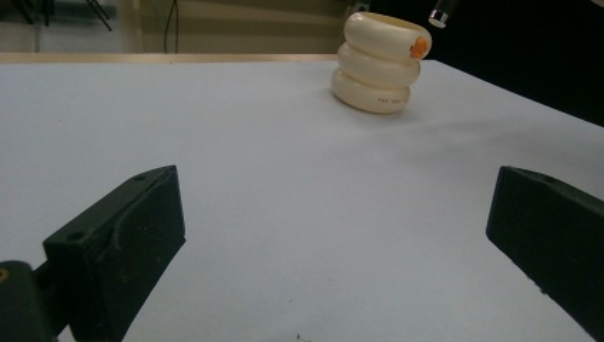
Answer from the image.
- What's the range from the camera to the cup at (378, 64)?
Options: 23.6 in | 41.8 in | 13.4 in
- 13.4 in
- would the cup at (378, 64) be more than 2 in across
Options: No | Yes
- Yes
